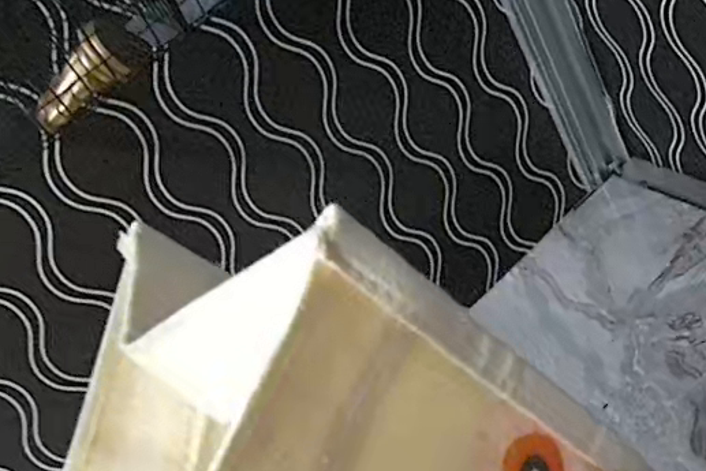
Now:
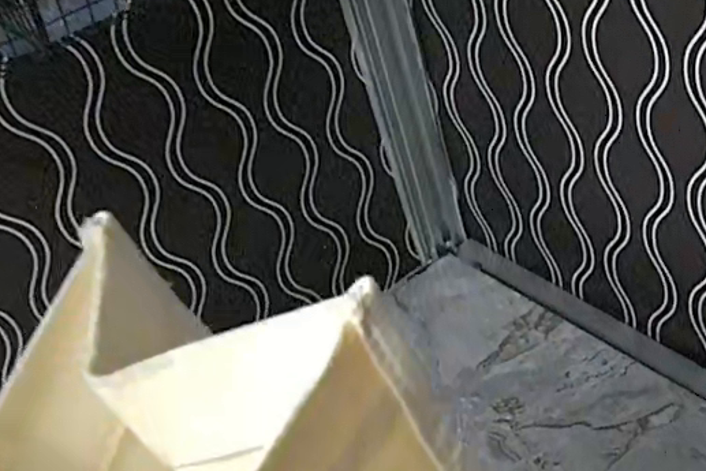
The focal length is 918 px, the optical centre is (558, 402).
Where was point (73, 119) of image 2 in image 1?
[234, 102]
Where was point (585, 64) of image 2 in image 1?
out of view
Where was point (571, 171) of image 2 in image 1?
out of view
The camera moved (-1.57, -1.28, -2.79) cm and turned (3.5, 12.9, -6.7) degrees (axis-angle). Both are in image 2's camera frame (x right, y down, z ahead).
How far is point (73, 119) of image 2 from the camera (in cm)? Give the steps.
In image 1: (234, 102)
Lens distortion: small, but non-square pixels can throw off triangulation
Estimated depth: about 59.3 cm
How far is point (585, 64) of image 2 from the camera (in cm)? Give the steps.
In image 1: out of view, so can't triangulate
Estimated depth: about 59.8 cm
